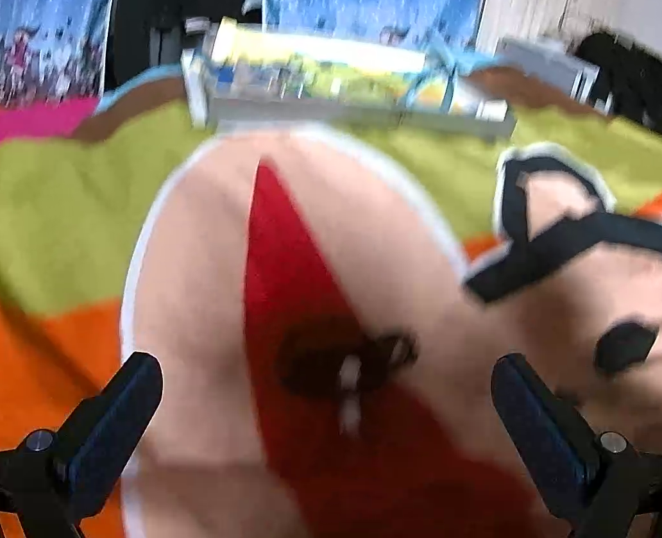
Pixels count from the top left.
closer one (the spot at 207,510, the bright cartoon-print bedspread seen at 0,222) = spot at 207,510
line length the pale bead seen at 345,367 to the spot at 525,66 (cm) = 115.2
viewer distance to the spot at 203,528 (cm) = 14.6
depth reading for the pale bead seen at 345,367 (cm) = 26.3
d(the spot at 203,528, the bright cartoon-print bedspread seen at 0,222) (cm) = 29.8
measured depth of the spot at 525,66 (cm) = 98.3
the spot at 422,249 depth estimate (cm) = 32.8
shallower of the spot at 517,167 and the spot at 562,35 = spot at 517,167
